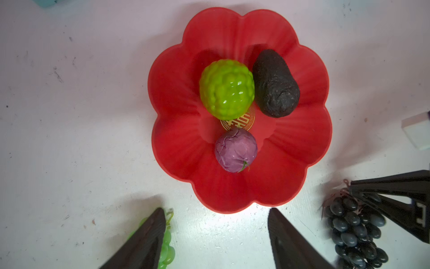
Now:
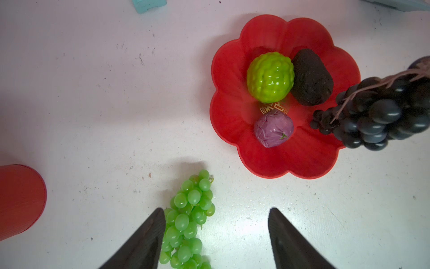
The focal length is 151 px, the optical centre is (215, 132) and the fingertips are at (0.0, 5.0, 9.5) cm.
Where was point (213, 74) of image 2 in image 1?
[151, 95]
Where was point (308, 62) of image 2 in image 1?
[271, 68]
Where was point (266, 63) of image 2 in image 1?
[217, 77]
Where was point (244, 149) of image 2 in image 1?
[201, 182]
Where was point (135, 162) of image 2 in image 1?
[71, 210]
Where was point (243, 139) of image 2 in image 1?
[201, 168]
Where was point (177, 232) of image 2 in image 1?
out of view
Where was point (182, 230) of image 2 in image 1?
out of view
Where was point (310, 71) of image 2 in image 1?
[272, 80]
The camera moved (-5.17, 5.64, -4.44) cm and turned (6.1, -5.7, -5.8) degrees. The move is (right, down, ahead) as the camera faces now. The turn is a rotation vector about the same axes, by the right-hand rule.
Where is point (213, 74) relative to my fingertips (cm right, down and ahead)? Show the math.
In image 1: (151, 95)
Lens distortion: small
Corrected for the turn = (151, 95) rotated by (-6.1, 5.7, 5.8) degrees = (172, 107)
Parallax in x = 172 - 213 = -41 px
Pixels from centre = 172 - 215 = -43 px
Depth = (focal length × move right - pixels from centre × move ahead) / parallax = (151 × (-5.17) - (-43) × (-4.44)) / (-41) = (-780.67 - 190.92) / (-41) = -971.59 / (-41) = 23.7 cm
Right of the camera ≈ -0.3 cm
Down from the camera ≈ -8.5 cm
Offset = (right, down, depth) - fingertips = (-0.3, -8.5, 23.7) - (0.0, 5.0, 9.5) = (-0.3, -13.5, 14.2) cm
Between the fingers? no
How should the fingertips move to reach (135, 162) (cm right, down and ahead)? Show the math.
In image 1: (71, 210)
Lens distortion: small
Corrected for the turn = (71, 210) rotated by (-6.1, 5.7, 5.8) degrees = (83, 209)
Parallax in x = 83 - 135 = -52 px
Pixels from centre = 83 - 215 = -132 px
Depth = (focal length × move right - pixels from centre × move ahead) / parallax = (151 × (-5.17) - (-132) × (-4.44)) / (-52) = (-780.67 - 586.08) / (-52) = -1366.75 / (-52) = 26.3 cm
Right of the camera ≈ -14.0 cm
Down from the camera ≈ 4.9 cm
Offset = (right, down, depth) - fingertips = (-14.0, 4.9, 26.3) - (0.0, 5.0, 9.5) = (-14.0, -0.1, 16.8) cm
Between the fingers? no
